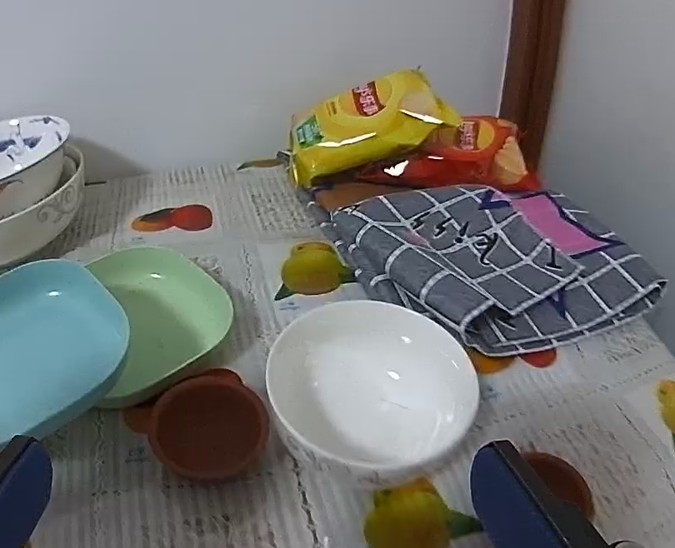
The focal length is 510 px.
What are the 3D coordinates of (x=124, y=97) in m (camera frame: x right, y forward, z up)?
(-0.239, 0.532, 0.208)

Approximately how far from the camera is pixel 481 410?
1.113 ft

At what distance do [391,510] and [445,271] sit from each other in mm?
170

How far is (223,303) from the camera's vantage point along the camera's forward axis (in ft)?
1.210

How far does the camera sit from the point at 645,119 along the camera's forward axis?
51.0 cm

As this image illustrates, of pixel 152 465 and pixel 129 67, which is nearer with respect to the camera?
pixel 152 465

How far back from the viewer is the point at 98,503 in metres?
0.256

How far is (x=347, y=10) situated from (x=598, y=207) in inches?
15.92

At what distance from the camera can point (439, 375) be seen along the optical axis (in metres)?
0.307

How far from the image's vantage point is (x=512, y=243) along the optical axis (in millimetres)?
448

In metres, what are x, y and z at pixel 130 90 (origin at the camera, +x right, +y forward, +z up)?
(-0.231, 0.530, 0.215)

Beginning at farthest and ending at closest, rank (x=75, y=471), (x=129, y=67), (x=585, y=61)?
(x=585, y=61) > (x=129, y=67) > (x=75, y=471)

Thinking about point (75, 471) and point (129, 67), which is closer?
point (75, 471)

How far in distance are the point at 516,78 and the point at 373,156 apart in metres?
0.313

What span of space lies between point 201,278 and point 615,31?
559mm

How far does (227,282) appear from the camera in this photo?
16.80 inches

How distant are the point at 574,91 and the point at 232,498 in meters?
0.641

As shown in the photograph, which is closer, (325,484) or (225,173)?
(325,484)

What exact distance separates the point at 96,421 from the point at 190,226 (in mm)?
241

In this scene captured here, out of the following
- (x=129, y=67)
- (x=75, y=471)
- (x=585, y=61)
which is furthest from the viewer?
(x=585, y=61)

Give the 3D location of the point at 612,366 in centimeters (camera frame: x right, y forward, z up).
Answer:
(22.9, 37.5, -7.1)

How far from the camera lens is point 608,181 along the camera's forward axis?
594 mm

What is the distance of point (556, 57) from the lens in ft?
2.053
